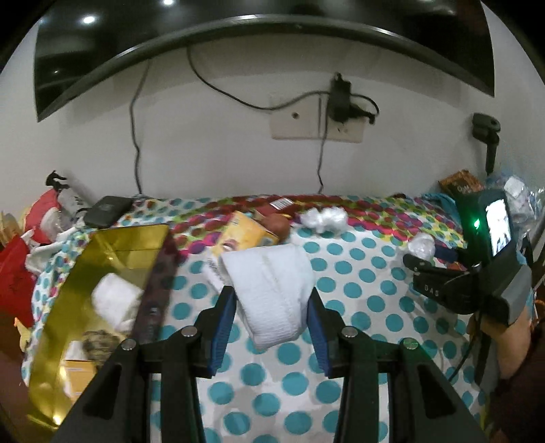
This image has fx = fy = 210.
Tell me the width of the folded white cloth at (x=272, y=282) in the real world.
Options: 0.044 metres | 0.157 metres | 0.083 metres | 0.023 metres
0.044 metres

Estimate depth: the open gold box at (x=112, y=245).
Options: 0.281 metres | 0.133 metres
0.281 metres

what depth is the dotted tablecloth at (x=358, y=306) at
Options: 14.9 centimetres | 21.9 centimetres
21.9 centimetres

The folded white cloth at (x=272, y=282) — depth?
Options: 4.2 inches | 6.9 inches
4.2 inches

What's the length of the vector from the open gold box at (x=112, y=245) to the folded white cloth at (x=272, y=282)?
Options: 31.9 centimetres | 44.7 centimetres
31.9 centimetres

